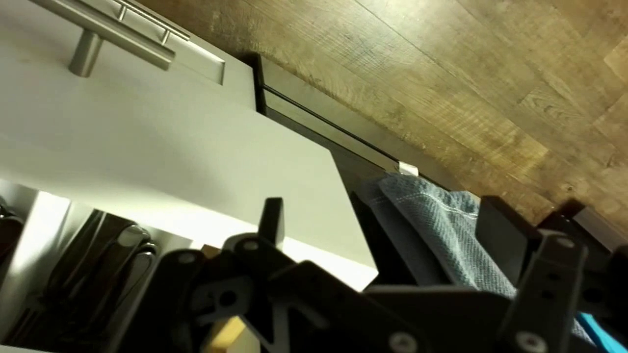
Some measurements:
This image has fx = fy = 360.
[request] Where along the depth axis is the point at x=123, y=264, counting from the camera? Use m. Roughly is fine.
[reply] Approximately 0.29 meters
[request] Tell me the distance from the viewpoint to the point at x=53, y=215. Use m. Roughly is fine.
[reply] Approximately 0.25 meters
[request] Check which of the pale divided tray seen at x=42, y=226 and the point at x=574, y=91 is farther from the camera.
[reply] The point at x=574, y=91
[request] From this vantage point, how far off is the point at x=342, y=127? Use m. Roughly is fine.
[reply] Approximately 0.89 meters
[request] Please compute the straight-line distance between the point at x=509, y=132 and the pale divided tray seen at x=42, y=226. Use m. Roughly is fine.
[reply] Approximately 1.36 meters
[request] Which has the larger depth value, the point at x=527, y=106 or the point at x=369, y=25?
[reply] The point at x=527, y=106
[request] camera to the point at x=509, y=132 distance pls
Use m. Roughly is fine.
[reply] Approximately 1.27 meters
